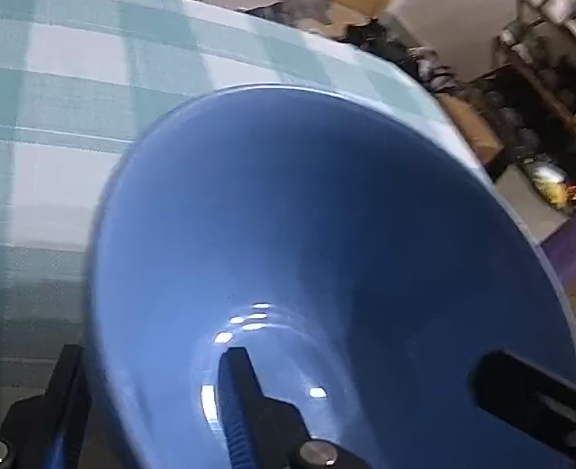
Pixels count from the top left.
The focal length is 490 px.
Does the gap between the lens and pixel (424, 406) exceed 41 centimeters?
No
